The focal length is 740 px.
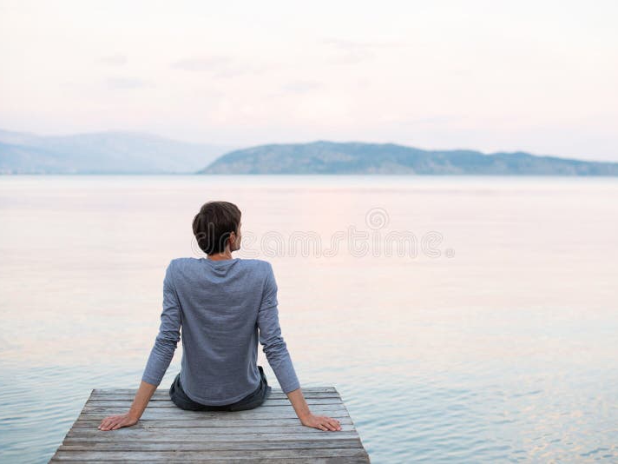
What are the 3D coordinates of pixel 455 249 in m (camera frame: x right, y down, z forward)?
(6.12, 0.75, 30.67)

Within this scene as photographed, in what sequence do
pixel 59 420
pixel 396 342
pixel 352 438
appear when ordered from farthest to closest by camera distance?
pixel 396 342 > pixel 59 420 > pixel 352 438

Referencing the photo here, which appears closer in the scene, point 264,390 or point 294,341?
point 264,390

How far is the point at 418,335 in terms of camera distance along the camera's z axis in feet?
46.6

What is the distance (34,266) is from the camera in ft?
78.9

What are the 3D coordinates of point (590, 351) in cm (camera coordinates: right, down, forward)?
(505, 214, 1310)

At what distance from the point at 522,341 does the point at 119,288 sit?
10.5 meters

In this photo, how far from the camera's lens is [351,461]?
4422 millimetres

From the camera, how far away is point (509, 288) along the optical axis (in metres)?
20.0

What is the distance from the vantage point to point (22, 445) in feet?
28.0

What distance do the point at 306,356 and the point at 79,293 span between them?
8.34 meters

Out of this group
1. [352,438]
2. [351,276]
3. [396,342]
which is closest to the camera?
[352,438]

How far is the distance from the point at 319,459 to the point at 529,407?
21.5 ft

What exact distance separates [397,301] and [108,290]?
7.32 m

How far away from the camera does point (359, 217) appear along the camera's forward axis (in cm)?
5528

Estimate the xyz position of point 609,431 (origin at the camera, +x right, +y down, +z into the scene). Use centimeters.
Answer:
(384, 254, 933)

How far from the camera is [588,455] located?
28.3 ft

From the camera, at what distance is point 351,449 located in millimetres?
4605

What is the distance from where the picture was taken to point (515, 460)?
8441mm

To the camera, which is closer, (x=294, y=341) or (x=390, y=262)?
(x=294, y=341)

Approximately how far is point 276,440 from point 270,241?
28961mm

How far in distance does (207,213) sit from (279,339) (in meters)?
1.02

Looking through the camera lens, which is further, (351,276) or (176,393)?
(351,276)
